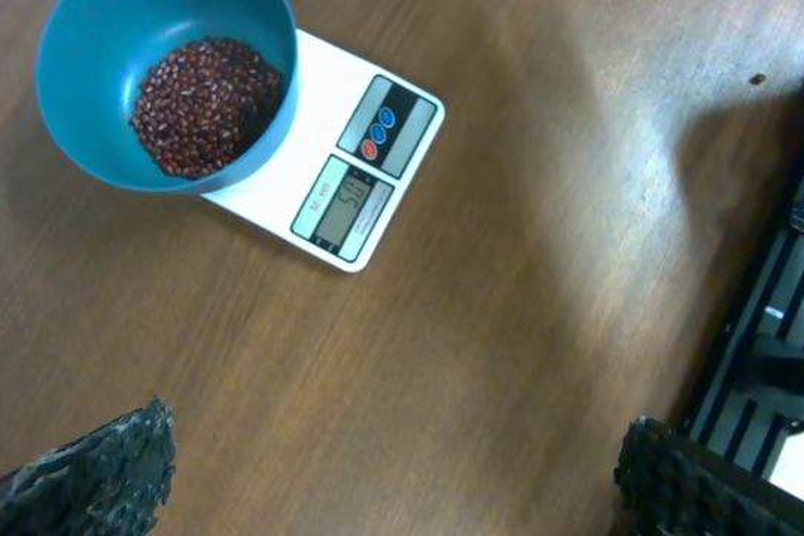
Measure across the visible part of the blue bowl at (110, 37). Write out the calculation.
Real span ≈ 16.5 cm
Edge pixels: (37, 96), (297, 96)
Span in pixels = 297 − 37 = 260 px
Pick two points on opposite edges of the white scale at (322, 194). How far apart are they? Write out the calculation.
Real span ≈ 15.3 cm
Edge pixels: (281, 237), (374, 65)
Span in pixels = √((374 − 281)² + (237 − 65)²) = 196 px
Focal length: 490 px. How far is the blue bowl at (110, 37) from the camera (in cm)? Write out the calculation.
Depth = focal length × real span / span in pixels = 490 × 16.5 / 260 = 31.1 cm
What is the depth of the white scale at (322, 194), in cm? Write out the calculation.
Depth = focal length × real span / span in pixels = 490 × 15.3 / 196 = 38.2 cm
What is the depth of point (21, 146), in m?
0.406
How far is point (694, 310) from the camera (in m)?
0.364
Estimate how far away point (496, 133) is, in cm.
39.0
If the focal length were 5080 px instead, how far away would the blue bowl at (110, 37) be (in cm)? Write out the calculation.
Depth = focal length × real span / span in pixels = 5080 × 16.5 / 260 = 322.4 cm
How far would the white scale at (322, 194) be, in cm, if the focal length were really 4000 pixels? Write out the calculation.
Depth = focal length × real span / span in pixels = 4000 × 15.3 / 196 = 312.2 cm
